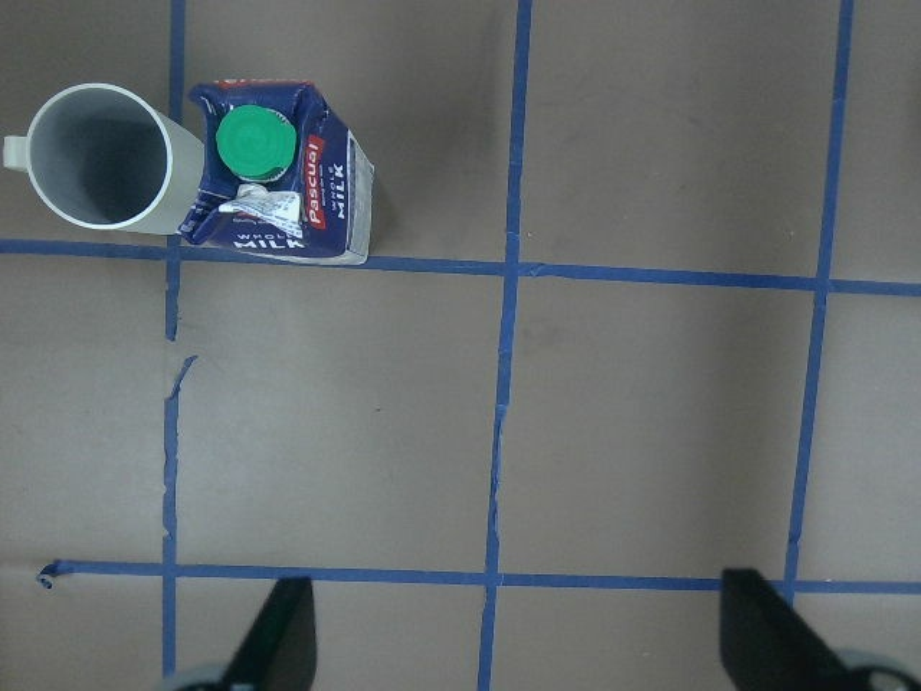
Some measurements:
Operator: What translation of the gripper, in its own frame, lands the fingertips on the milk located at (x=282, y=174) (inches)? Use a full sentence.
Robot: The three-part move needed to put the fingertips on the milk located at (x=282, y=174) is 3.7 in left, 4.6 in up and 6.0 in forward.
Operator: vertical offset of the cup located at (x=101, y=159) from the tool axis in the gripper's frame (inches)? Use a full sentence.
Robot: From the hand camera's perspective, the cup located at (x=101, y=159) is offset from the gripper centerline by 6.0 in up.
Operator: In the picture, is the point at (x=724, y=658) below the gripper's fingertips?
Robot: Yes.
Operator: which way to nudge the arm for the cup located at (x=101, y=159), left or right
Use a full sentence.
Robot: Relative to the gripper, the cup located at (x=101, y=159) is on the left.
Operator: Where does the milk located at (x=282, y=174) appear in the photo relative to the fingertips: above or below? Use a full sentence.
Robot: The milk located at (x=282, y=174) appears above the fingertips in the photo.
